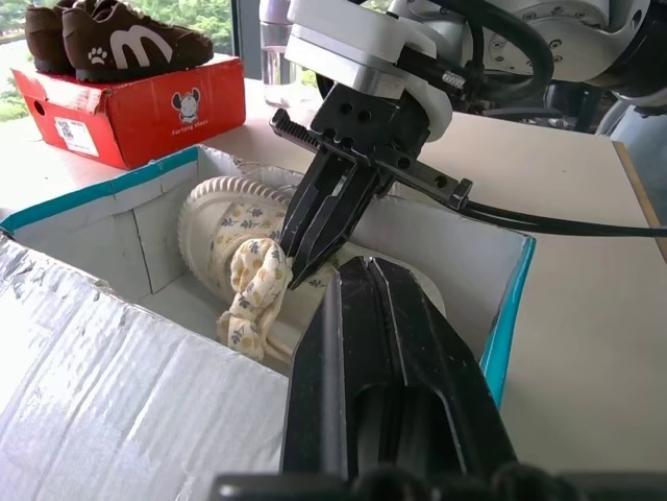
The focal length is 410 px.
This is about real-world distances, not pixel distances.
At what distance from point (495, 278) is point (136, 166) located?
1.253ft

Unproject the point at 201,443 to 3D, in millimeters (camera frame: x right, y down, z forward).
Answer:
(-35, 51, 110)

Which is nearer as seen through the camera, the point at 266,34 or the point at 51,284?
the point at 51,284

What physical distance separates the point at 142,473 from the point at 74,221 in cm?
13.9

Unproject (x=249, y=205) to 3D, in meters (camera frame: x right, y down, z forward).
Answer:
(-0.045, -0.025, 0.222)

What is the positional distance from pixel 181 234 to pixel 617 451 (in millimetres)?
255

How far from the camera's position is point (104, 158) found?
16.99 inches

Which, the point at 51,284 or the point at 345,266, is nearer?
the point at 345,266

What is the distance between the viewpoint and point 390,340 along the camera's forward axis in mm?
63

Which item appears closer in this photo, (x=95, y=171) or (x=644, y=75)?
(x=644, y=75)

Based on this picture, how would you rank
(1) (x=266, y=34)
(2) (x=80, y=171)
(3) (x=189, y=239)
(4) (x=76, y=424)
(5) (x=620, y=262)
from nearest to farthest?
1. (4) (x=76, y=424)
2. (3) (x=189, y=239)
3. (5) (x=620, y=262)
4. (2) (x=80, y=171)
5. (1) (x=266, y=34)

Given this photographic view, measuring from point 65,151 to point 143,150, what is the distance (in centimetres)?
10.5

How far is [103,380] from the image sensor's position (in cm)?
12.3

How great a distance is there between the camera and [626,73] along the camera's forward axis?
23.6cm

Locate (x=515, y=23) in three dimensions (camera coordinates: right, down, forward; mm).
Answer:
(72, -90, 160)

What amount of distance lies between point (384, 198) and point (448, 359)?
0.526 ft

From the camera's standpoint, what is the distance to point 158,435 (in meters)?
0.113

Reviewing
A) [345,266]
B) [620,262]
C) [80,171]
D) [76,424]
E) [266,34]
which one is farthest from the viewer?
[266,34]

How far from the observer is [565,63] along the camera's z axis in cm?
23.5

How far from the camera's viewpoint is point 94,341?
128mm

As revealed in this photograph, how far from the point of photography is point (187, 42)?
1.425 ft

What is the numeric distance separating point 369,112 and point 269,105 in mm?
479

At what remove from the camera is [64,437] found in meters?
0.119
